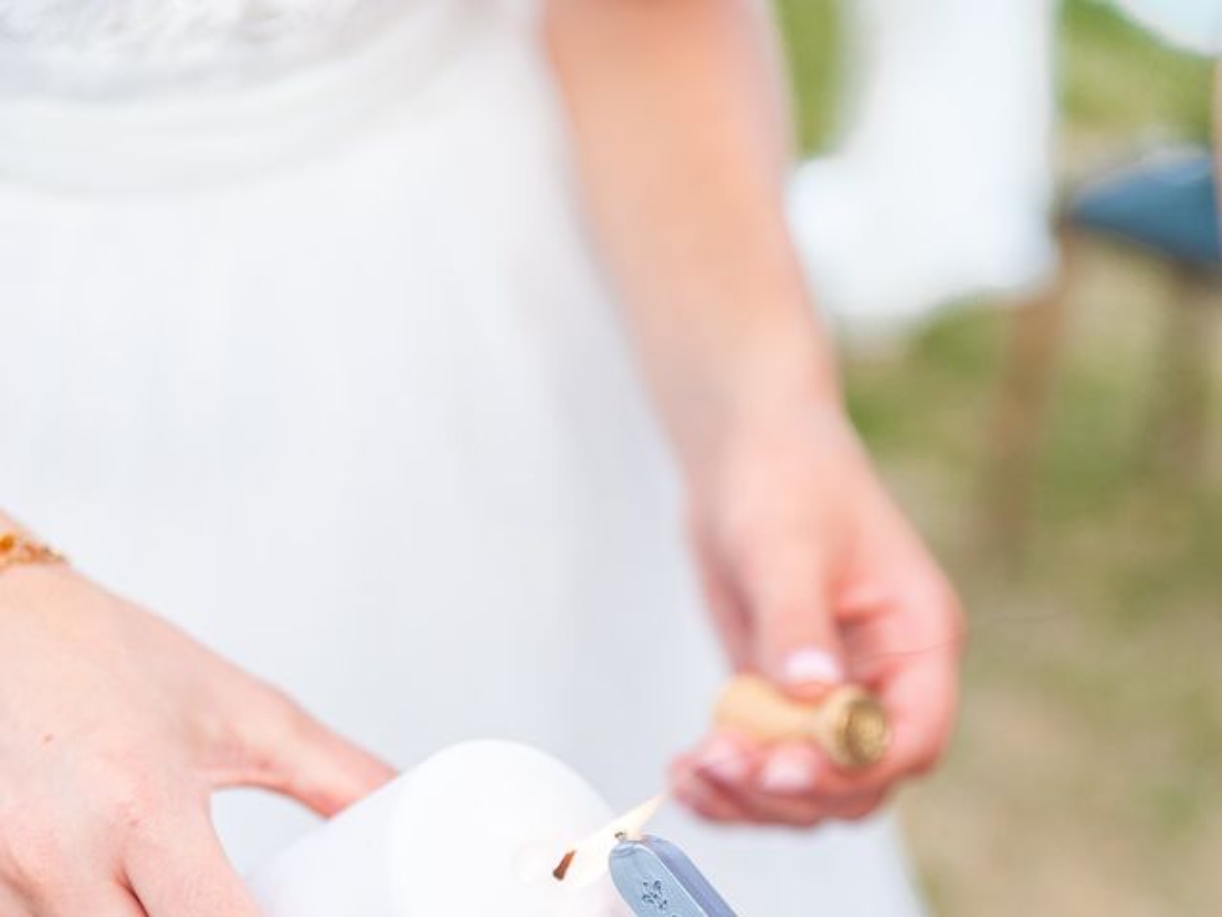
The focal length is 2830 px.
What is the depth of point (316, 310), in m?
0.875
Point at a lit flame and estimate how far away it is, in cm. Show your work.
Location: (604, 843)
Opposite edges: (558, 879), (667, 793)
Size in pixels = sqrt((667 - 558)**2 + (879 - 793)**2) = 139 px
Actual size ~ 3.0 cm
Distance = focal length * actual size / size in pixels = 2830 * 3.0 / 139 = 61.1 cm
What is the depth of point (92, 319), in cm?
85.1
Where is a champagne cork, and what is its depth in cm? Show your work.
Location: (814, 723)
Opposite edges: (718, 702), (890, 738)
Size in pixels = sqrt((890 - 718)**2 + (738 - 702)**2) = 176 px
Actual size ~ 4.6 cm
Distance = focal length * actual size / size in pixels = 2830 * 4.6 / 176 = 74.0 cm
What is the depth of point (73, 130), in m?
0.837
